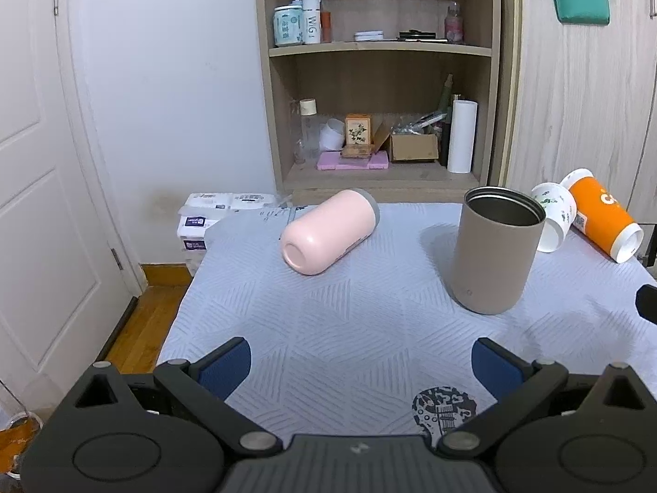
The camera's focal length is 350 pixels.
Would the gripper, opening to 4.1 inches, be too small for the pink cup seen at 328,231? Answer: No
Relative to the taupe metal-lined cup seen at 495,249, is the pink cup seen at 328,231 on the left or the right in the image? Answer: left
